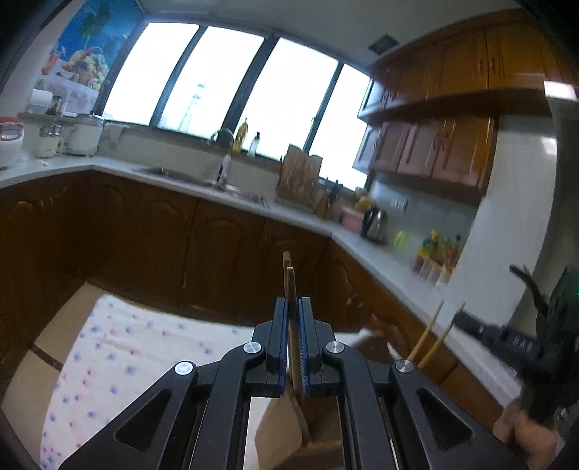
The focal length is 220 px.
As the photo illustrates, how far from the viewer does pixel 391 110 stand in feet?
3.839

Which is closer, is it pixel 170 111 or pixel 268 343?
pixel 268 343

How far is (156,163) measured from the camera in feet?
4.355

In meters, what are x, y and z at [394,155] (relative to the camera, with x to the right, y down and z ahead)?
(0.655, -0.555, 1.223)

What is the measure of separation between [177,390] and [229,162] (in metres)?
1.463

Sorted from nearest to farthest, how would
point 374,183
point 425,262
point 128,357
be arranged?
point 128,357, point 425,262, point 374,183

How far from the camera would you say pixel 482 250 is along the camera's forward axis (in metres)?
0.636

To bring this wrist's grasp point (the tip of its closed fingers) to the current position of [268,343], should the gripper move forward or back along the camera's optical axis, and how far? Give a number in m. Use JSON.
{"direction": "back", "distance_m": 0.044}

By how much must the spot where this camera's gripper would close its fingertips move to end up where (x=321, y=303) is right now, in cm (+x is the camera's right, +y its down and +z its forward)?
(15.7, 25.9, 94.9)

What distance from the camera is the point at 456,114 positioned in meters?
0.744

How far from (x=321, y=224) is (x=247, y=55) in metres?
1.511

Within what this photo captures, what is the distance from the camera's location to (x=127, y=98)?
117.5cm

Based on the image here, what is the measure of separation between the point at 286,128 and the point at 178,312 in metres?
1.516

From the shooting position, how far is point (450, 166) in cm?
79.2

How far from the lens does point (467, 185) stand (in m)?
0.697

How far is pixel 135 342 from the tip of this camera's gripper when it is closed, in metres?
0.231

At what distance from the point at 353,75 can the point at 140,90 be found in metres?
1.839

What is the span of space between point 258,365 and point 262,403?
0.195m

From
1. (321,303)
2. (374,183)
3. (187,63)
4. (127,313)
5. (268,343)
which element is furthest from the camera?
(374,183)

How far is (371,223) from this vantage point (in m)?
1.382

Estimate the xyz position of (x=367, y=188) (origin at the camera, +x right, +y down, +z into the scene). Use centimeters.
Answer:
(71.0, -50.7, 194.5)

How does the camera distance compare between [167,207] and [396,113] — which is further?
[396,113]

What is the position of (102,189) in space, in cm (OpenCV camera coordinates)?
(-95.5, -28.0, 82.8)

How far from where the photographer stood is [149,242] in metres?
0.982

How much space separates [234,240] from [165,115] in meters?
1.228

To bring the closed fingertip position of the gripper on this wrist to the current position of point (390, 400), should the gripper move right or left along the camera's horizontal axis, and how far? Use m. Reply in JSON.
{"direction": "right", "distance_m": 0.036}

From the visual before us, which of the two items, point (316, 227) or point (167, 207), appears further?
point (316, 227)
